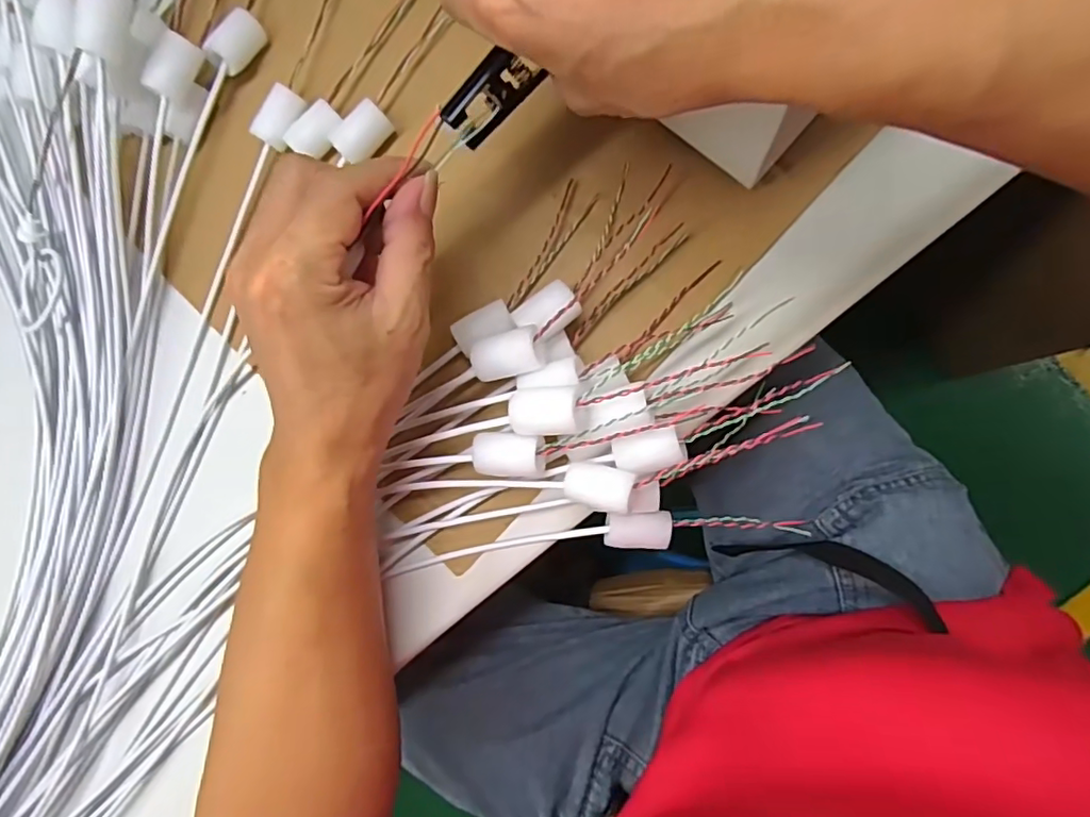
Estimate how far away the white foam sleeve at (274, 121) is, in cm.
35.7
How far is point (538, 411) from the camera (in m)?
0.275
